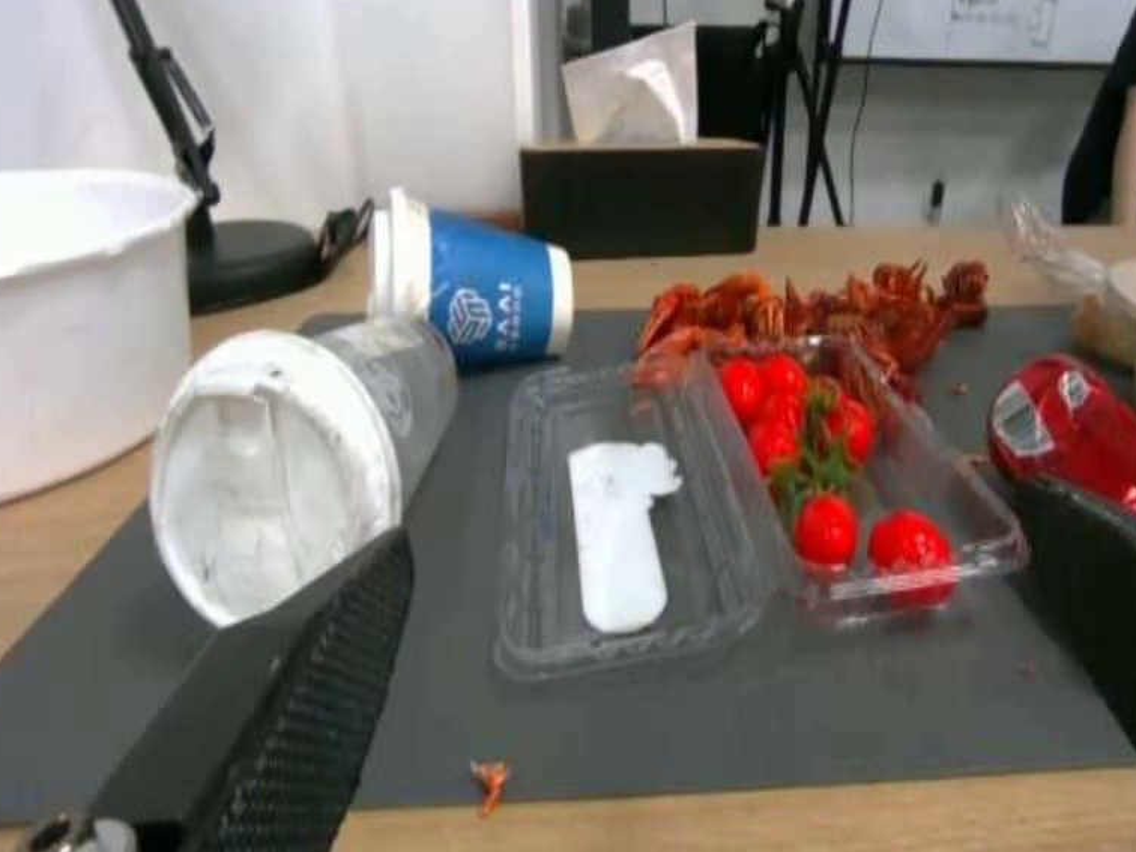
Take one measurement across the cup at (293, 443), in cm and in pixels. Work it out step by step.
Physical size ~ 15.3 cm
Opposite edges: (154, 535), (445, 345)
Apparent size = sqrt((445 - 154)**2 + (535 - 345)**2) = 348 px
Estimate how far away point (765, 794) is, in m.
0.234
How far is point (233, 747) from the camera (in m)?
0.075
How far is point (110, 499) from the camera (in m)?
0.367
